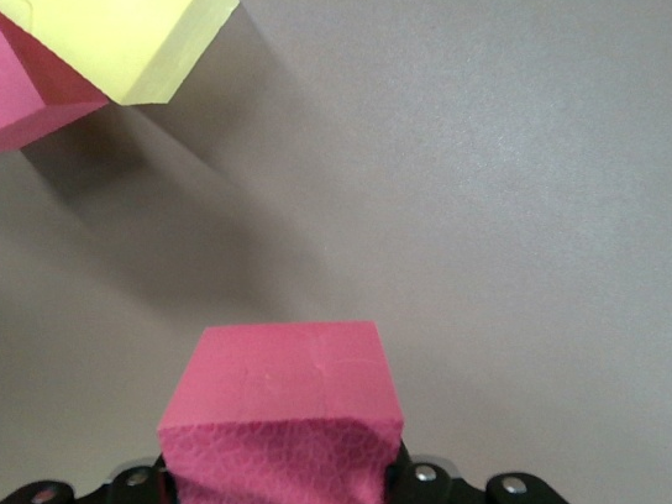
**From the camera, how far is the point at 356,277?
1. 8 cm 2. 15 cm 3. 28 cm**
3

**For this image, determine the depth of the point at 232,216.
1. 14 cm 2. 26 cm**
2

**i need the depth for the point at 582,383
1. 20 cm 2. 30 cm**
2

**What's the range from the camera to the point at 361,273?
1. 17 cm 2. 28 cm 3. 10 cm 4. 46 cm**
2

